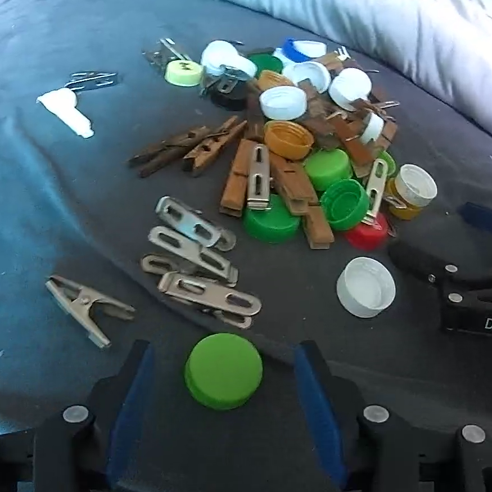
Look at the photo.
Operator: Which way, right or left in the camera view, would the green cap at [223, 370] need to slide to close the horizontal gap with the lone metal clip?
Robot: left
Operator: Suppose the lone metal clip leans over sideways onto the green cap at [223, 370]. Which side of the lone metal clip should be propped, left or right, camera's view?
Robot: right
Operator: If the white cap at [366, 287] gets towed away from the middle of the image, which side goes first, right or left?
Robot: right
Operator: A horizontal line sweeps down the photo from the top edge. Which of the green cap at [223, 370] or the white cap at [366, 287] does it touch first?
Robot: the white cap
